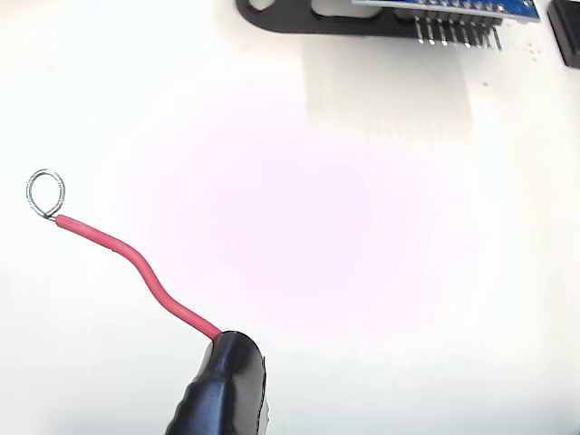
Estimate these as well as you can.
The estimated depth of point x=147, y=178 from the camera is 30 cm.
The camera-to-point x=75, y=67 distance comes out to 33 cm.
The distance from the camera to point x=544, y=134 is 33 cm.
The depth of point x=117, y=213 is 29 cm.
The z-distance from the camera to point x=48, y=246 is 28 cm.
